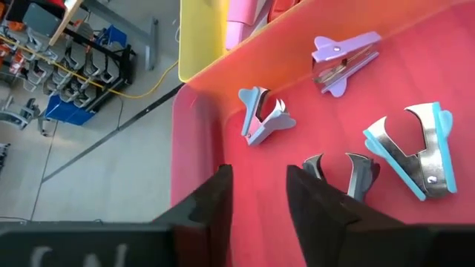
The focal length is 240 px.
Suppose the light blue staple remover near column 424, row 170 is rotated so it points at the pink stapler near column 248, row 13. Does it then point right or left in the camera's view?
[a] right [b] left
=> b
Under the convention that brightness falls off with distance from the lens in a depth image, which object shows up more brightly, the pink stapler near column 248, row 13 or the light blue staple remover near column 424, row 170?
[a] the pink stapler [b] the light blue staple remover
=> b
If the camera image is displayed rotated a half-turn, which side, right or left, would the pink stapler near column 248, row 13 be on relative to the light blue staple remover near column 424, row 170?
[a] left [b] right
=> b
